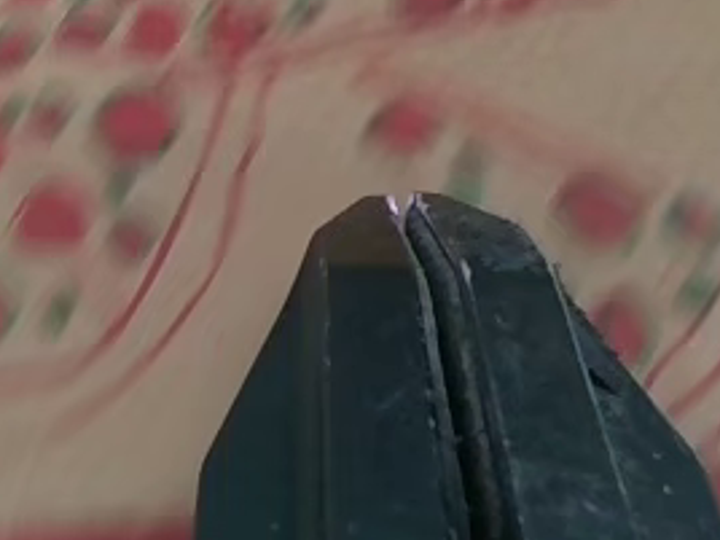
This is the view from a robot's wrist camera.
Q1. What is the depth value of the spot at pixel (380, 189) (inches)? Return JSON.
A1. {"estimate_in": 4.4}

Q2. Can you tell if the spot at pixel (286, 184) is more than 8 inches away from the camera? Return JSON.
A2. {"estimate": false}

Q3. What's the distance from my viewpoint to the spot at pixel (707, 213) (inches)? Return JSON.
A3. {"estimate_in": 4.0}

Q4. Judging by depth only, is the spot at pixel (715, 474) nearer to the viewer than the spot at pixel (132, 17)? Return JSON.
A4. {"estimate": true}

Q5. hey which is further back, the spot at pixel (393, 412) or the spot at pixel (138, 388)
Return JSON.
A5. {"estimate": "spot at pixel (138, 388)"}

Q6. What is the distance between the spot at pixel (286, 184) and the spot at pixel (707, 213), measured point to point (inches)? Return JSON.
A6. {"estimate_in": 1.7}

